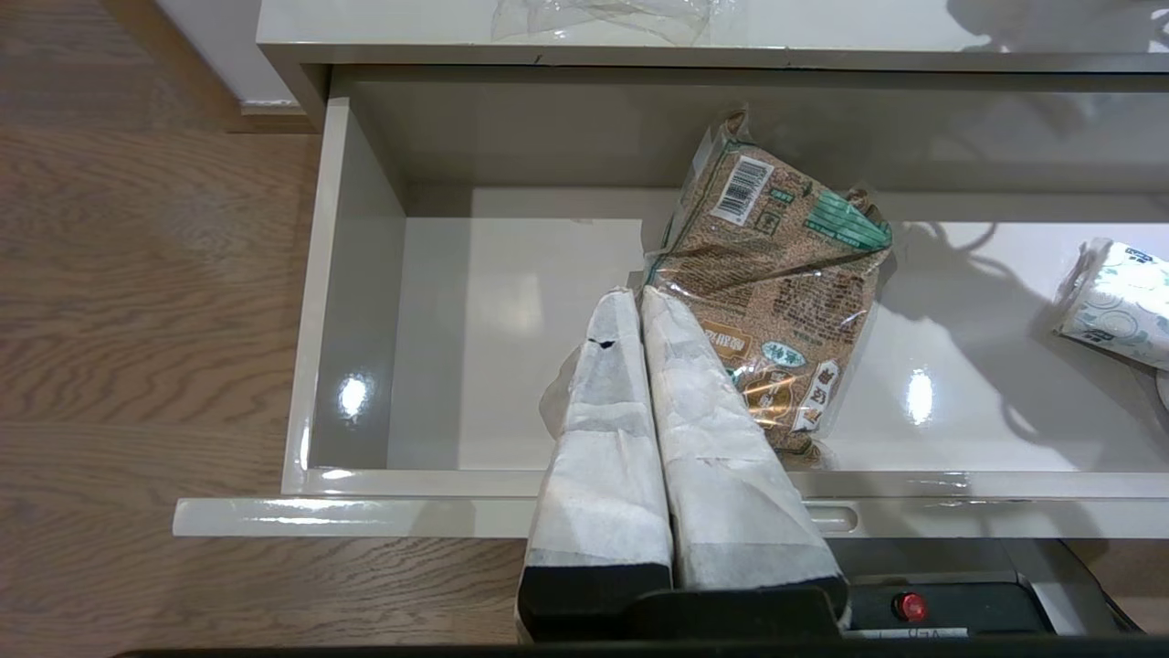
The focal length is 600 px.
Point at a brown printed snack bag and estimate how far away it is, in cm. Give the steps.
Pixel: (773, 252)
Edges: (657, 253), (864, 319)
Span in pixels = √((864 − 657)² + (319 − 253)²) = 217 px
Physical span ≈ 18.1 cm
Distance from the camera = focal length × physical span ÷ span in pixels = 600 × 18.1 ÷ 217 = 50.0 cm
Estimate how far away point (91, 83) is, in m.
1.097
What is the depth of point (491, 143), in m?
0.500
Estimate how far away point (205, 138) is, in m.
1.060
